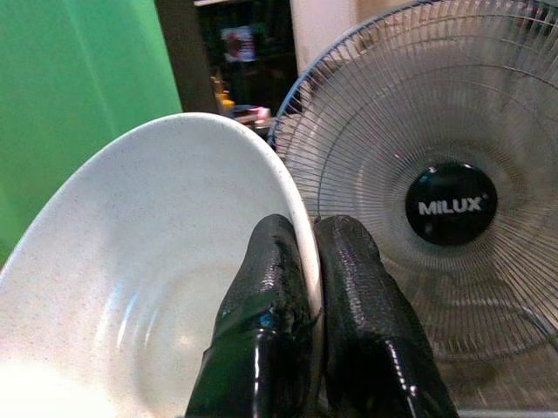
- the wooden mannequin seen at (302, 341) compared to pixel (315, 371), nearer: Can't see any wooden mannequin.
